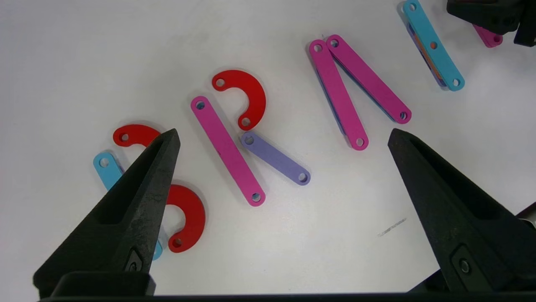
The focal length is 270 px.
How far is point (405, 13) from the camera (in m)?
0.307
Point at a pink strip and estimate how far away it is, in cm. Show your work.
Pixel: (226, 148)
Endpoints: (195, 98), (260, 204)
Span in the image = sqrt((260 - 195)^2 + (204 - 98)^2) = 124 px
Physical span: about 13.1 cm
Depth = focal length * physical span / span in the image = 270 * 13.1 / 124 = 28.5 cm
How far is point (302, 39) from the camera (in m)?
0.304
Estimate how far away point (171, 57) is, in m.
0.290
